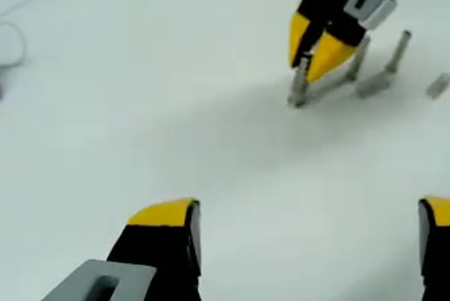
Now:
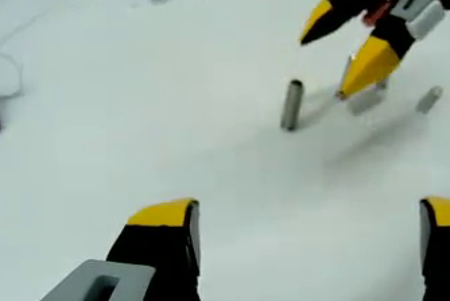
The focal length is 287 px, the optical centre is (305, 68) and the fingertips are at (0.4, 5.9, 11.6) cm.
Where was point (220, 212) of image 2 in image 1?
[220, 193]
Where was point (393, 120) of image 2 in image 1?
[401, 106]
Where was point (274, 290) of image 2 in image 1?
[271, 278]
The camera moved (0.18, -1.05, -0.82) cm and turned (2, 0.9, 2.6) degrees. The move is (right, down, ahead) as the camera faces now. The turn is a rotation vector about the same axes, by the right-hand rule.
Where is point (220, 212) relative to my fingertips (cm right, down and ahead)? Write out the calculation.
Same point in image 1: (220, 193)
Lens distortion: too large to triangulate
Estimated depth ≈ 19.8 cm
Right of the camera ≈ -6.7 cm
Down from the camera ≈ 11.3 cm
From the fingertips = (right, down, depth) - fingertips = (-6.7, 11.3, 19.8) - (0.4, 5.9, 11.6) = (-7.1, 5.4, 8.2) cm
Between the fingers? no
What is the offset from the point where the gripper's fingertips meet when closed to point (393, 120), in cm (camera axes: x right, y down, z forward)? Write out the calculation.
Same point in image 1: (401, 106)
Lens distortion: small
With the camera's turn undone = (401, 106) rotated by (-2, -0.9, -2.6) degrees = (398, 112)
Disparity in y = 112 - 120 = -8 px, too small to triangulate
Estimated depth ≈ 31.7 cm
Right of the camera ≈ 10.2 cm
Down from the camera ≈ 6.0 cm
From the fingertips = (right, down, depth) - fingertips = (10.2, 6.0, 31.7) - (0.4, 5.9, 11.6) = (9.8, 0.1, 20.1) cm
Between the fingers? no
